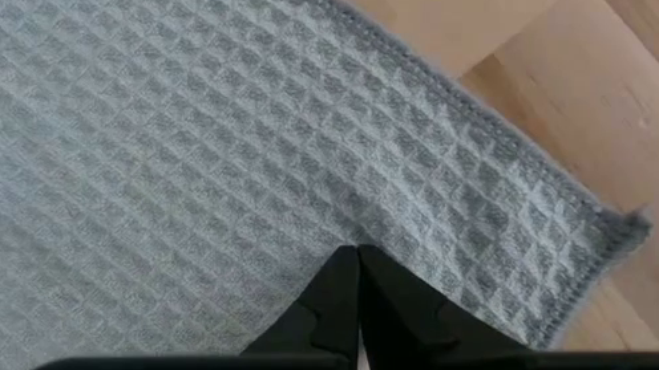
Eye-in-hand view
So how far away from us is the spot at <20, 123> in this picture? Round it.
11cm

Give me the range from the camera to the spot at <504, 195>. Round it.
10cm

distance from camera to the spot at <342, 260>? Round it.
9cm

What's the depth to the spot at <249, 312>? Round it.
10cm

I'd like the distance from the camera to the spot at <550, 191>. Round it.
10cm

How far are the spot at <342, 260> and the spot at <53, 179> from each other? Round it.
7cm

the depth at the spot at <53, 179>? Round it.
11cm

